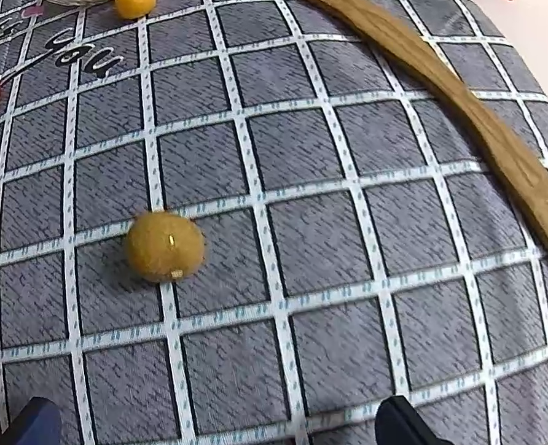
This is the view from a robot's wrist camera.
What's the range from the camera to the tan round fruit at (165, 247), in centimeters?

Roughly 12.0 centimeters.

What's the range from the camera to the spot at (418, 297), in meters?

Close to 0.134 meters.

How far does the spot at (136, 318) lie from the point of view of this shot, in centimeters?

It's 12.8 centimeters away.

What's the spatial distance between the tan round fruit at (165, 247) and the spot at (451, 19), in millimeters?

That's roughly 216 millimeters.

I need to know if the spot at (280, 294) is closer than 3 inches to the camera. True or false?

False.

